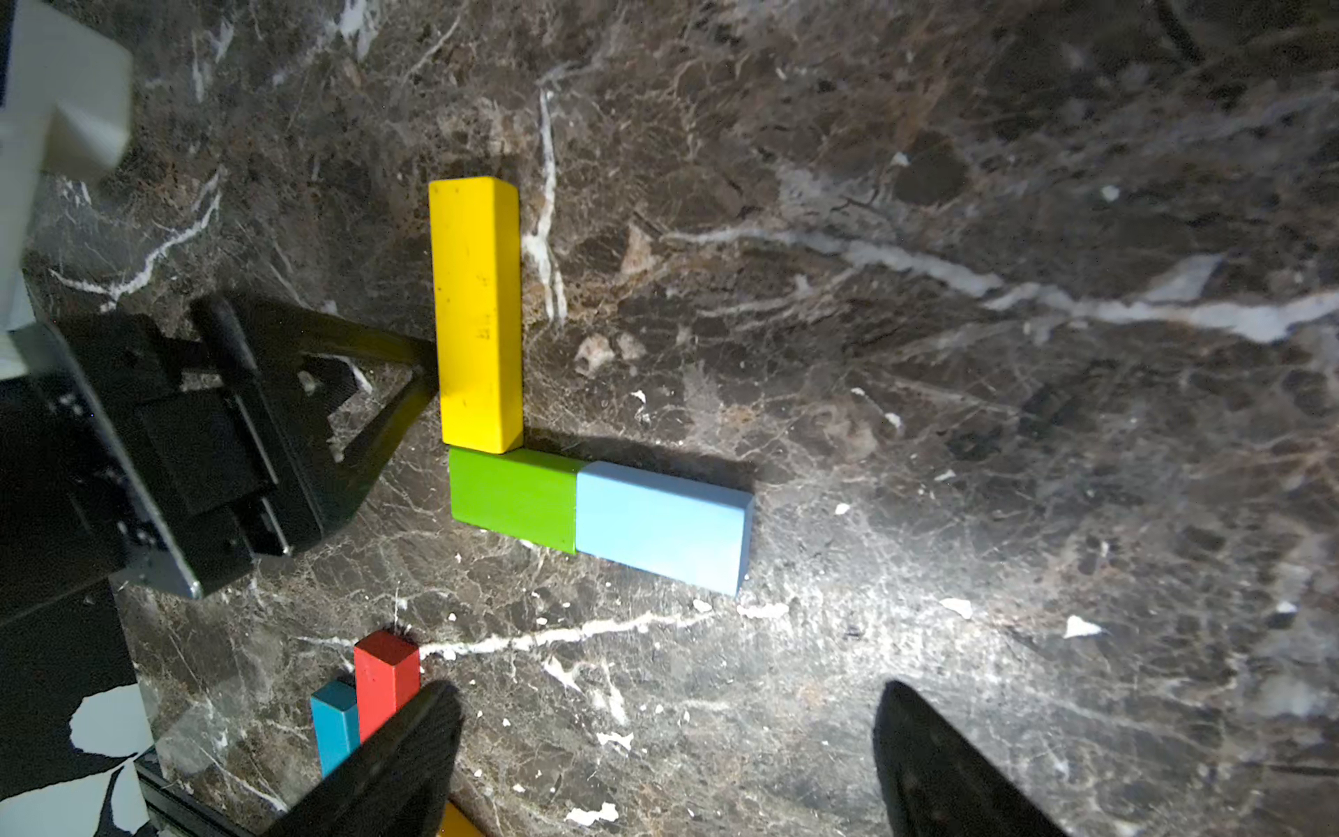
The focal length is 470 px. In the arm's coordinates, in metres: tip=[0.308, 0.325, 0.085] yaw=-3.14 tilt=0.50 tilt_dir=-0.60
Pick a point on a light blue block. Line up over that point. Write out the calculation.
Light blue block: at (662, 524)
Spot straight below the gripper: (741, 570)
Offset right in the picture ≈ -0.026 m
Offset up in the picture ≈ 0.010 m
Picture right, in the arm's axes = (cos(yaw), sin(yaw)) = (cos(-3.14), sin(-3.14)) = (-1.000, -0.002)
Picture up, in the arm's axes = (-sin(yaw), cos(yaw)) = (0.002, -1.000)
Move = offset right * picture right + offset up * picture up = -0.026 * (-1.000, -0.002) + 0.010 * (0.002, -1.000) = (0.026, -0.010) m
Goal = tip + move = (0.308, 0.325) + (0.026, -0.010) = (0.334, 0.315) m
Distance to move = sqrt(0.026^2 + (-0.010)^2) = 0.028 m
Already lined up (within 0.02 m)? 0.028 >= 0.02, so no
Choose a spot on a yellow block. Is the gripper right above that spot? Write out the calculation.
Yellow block: at (476, 204)
Spot straight below the gripper: (741, 570)
Offset right in the picture ≈ -0.095 m
Offset up in the picture ≈ 0.107 m
Picture right, in the arm's axes = (cos(yaw), sin(yaw)) = (cos(-3.14), sin(-3.14)) = (-1.000, -0.002)
Picture up, in the arm's axes = (-sin(yaw), cos(yaw)) = (0.002, -1.000)
Move = offset right * picture right + offset up * picture up = -0.095 * (-1.000, -0.002) + 0.107 * (0.002, -1.000) = (0.095, -0.107) m
Goal = tip + move = (0.308, 0.325) + (0.095, -0.107) = (0.403, 0.218) m
Distance to move = sqrt(0.095^2 + (-0.107)^2) = 0.143 m
Lined up (within 0.02 m)? 0.143 >= 0.02, so no
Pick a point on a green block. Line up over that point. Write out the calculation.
Green block: at (513, 492)
Spot straight below the gripper: (741, 570)
Offset right in the picture ≈ -0.086 m
Offset up in the picture ≈ 0.012 m
Picture right, in the arm's axes = (cos(yaw), sin(yaw)) = (cos(-3.14), sin(-3.14)) = (-1.000, -0.002)
Picture up, in the arm's axes = (-sin(yaw), cos(yaw)) = (0.002, -1.000)
Move = offset right * picture right + offset up * picture up = -0.086 * (-1.000, -0.002) + 0.012 * (0.002, -1.000) = (0.086, -0.012) m
Goal = tip + move = (0.308, 0.325) + (0.086, -0.012) = (0.394, 0.313) m
Distance to move = sqrt(0.086^2 + (-0.012)^2) = 0.087 m
Already lined up (within 0.02 m)? 0.087 >= 0.02, so no
